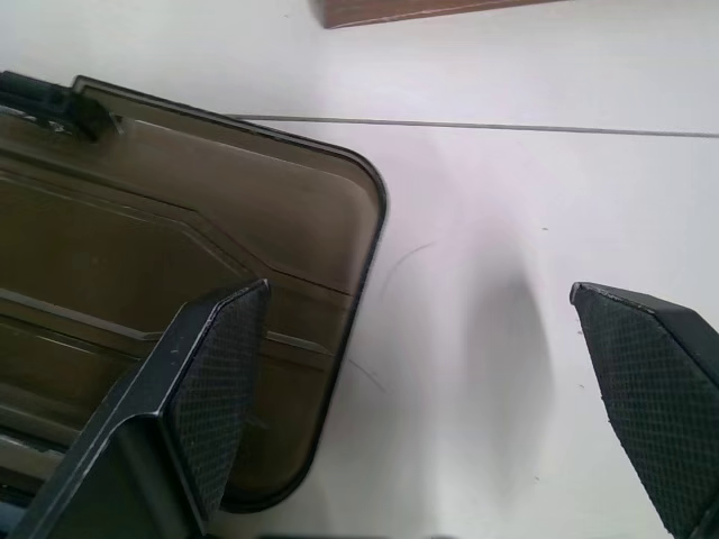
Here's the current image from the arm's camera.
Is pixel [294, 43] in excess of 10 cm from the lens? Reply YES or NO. YES.
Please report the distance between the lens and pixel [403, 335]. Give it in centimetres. Around 12.1 cm.
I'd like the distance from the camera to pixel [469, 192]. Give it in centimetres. Around 14.2 cm.
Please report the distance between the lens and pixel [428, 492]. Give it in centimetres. Around 10.7 cm.
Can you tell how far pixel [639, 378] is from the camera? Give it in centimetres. Around 7.6 cm.
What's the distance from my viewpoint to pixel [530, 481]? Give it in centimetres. Around 10.8 cm.
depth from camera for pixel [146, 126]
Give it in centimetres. Around 13.0 cm.
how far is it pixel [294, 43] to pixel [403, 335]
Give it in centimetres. Around 11.5 cm.
